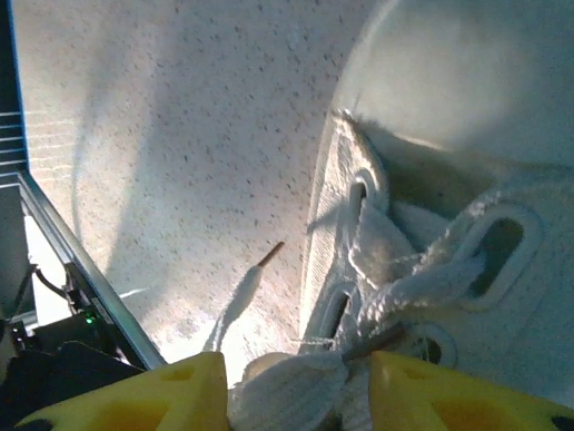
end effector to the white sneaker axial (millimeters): 10
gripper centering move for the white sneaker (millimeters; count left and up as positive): [-36, +33]
